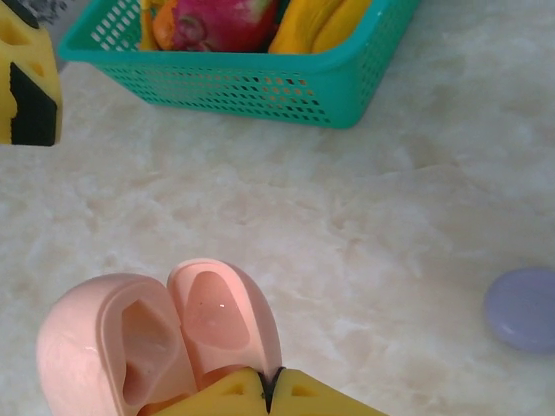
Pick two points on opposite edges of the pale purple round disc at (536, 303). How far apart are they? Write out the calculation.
Actual span ≈ 4.9 cm
Edge pixels: (536, 267), (536, 353)
Apparent span = 353 − 267 = 86 px
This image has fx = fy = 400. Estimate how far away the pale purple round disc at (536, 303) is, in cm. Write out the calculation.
Distance from the camera = focal length × actual span ÷ apparent span = 400 × 4.9 ÷ 86 = 22.8 cm
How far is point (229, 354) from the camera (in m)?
0.09
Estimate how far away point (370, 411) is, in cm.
7.1
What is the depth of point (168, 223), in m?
0.38
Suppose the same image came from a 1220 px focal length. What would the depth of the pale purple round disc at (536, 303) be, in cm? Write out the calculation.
Distance from the camera = focal length × actual span ÷ apparent span = 1220 × 4.9 ÷ 86 = 69.5 cm
